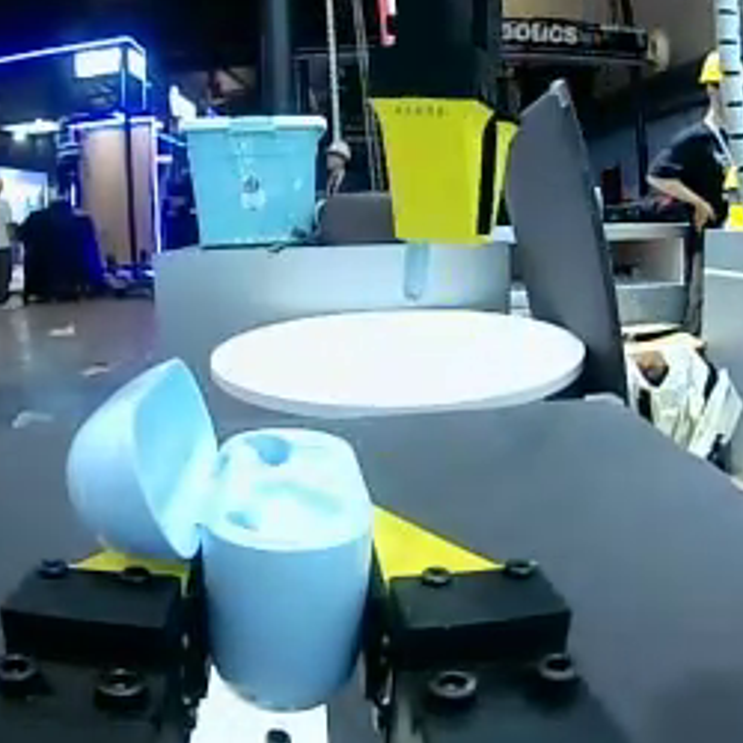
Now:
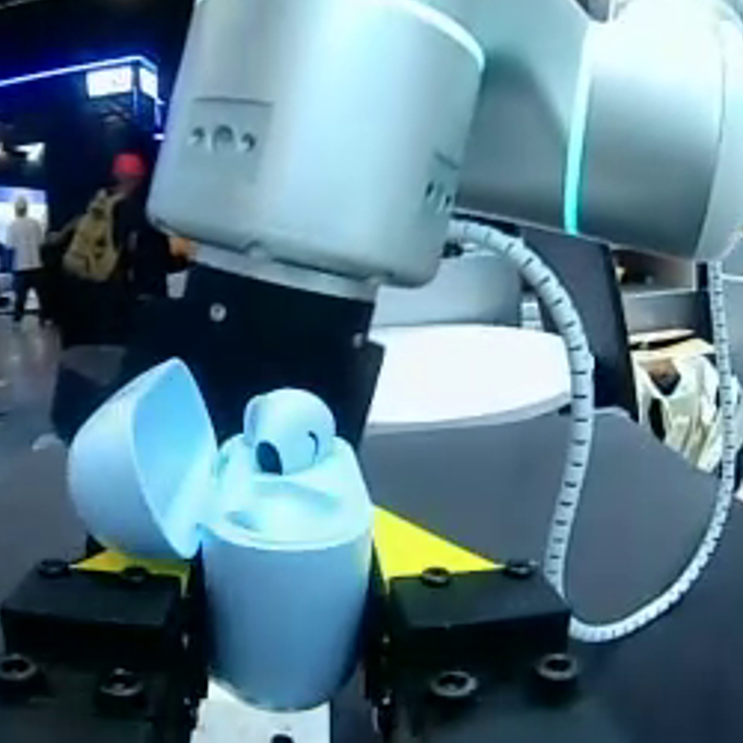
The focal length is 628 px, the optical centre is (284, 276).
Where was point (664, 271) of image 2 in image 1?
[650, 264]
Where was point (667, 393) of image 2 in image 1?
[655, 385]
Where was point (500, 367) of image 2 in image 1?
[494, 356]
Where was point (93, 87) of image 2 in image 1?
[82, 68]
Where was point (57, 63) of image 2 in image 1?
[47, 43]
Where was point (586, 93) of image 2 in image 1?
moved
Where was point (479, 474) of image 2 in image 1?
[474, 458]
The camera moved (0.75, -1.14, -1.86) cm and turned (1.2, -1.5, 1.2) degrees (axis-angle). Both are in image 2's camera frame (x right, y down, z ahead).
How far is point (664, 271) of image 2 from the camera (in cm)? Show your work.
Match in image 1: (650, 264)
Lens distortion: too large to triangulate
Depth by eye ≈ 252.1 cm
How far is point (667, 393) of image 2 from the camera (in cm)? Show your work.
Match in image 1: (655, 385)
Lens distortion: too large to triangulate
Depth by eye ≈ 132.2 cm
